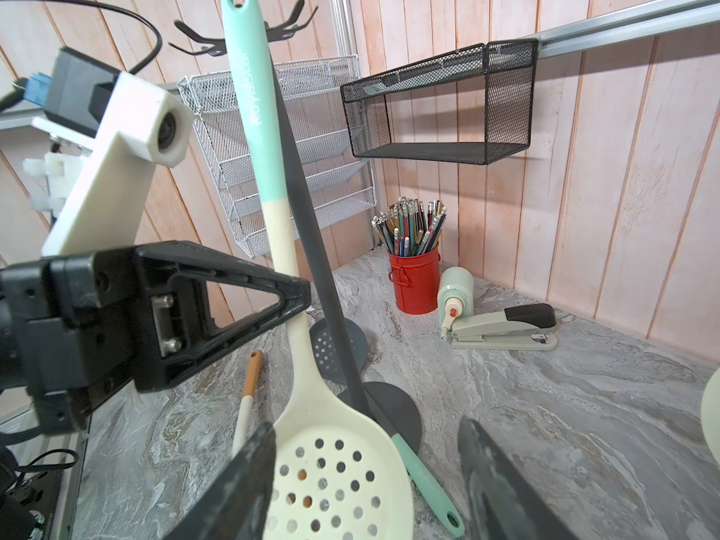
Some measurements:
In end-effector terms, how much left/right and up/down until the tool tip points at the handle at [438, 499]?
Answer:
6.8 centimetres to the right, 25.4 centimetres down
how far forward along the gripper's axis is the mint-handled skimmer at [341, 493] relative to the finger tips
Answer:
3.2 centimetres
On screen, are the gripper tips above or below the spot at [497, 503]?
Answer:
above
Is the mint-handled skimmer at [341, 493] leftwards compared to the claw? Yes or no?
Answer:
yes
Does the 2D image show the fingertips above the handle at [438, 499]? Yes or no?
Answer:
yes
